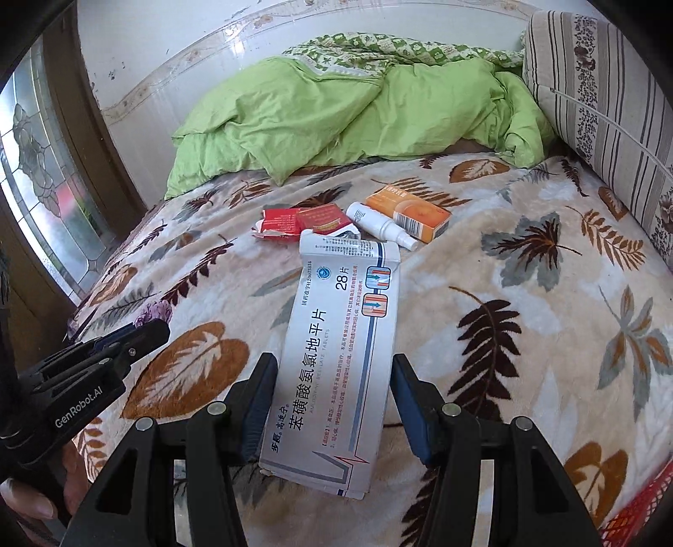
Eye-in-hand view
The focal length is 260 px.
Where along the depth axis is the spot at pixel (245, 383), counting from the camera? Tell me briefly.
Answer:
9.3 centimetres.
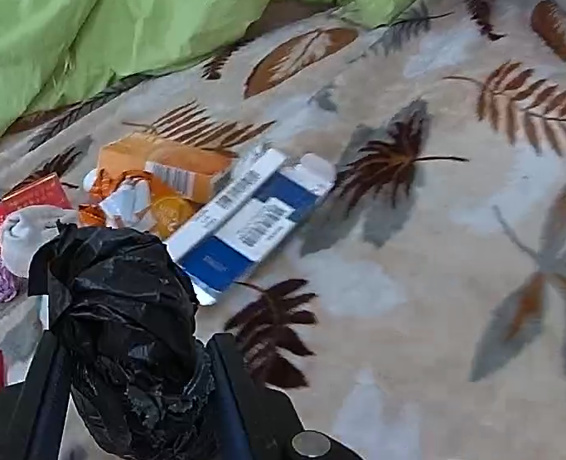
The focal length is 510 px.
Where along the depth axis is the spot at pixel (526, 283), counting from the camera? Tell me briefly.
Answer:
27.4 centimetres.
